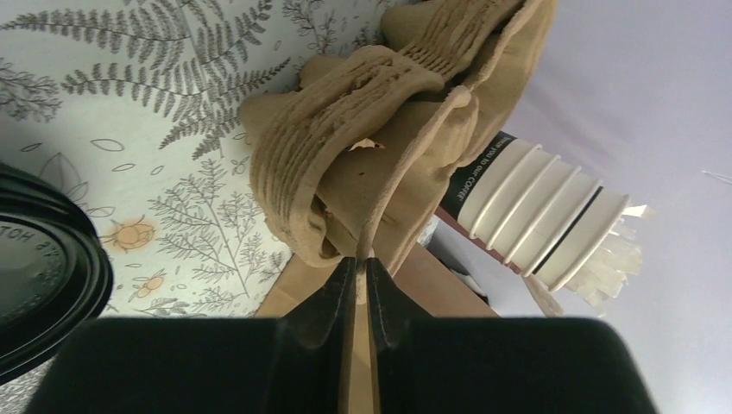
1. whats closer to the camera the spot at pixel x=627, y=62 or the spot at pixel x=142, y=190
the spot at pixel x=142, y=190
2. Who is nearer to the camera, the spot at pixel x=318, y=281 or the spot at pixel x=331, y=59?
the spot at pixel x=331, y=59
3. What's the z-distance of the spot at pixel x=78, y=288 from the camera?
14.7 centimetres
